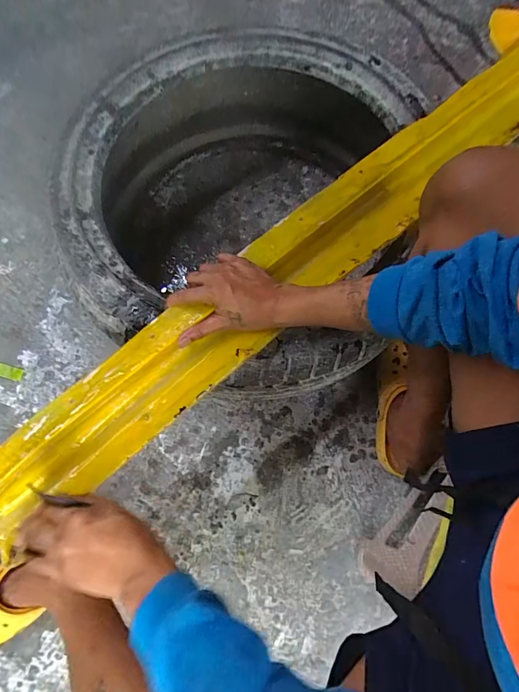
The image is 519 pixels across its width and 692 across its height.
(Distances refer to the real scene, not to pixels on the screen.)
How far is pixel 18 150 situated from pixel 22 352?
51.4cm

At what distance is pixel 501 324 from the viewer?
1.055ft

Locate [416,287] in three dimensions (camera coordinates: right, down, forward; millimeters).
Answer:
(149, -56, 364)

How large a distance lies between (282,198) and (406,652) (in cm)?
82.3

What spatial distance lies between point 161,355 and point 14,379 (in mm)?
458

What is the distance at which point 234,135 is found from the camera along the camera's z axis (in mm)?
935

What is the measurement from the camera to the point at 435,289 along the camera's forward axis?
0.351m

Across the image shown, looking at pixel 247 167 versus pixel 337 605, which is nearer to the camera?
pixel 337 605

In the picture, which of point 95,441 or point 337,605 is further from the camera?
point 337,605

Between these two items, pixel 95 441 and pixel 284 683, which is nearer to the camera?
pixel 284 683

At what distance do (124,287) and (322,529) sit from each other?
1.747 feet

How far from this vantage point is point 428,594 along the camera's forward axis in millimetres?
466

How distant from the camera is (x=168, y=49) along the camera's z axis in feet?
2.312

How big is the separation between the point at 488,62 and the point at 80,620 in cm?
160.4

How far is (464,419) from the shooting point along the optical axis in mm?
443

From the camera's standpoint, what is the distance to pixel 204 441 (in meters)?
0.723

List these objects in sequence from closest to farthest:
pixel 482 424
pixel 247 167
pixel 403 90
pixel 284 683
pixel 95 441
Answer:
1. pixel 284 683
2. pixel 482 424
3. pixel 95 441
4. pixel 403 90
5. pixel 247 167

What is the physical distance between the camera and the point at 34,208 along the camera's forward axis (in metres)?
0.853

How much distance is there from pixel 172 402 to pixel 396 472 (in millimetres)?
416

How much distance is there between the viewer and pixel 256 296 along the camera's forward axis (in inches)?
18.48

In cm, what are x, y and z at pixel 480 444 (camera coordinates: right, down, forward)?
(31.0, 13.9, 53.6)

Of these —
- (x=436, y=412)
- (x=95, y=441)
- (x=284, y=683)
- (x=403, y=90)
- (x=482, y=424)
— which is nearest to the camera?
(x=284, y=683)

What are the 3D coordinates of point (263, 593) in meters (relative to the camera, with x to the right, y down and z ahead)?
(0.007, 0.424, 0.654)
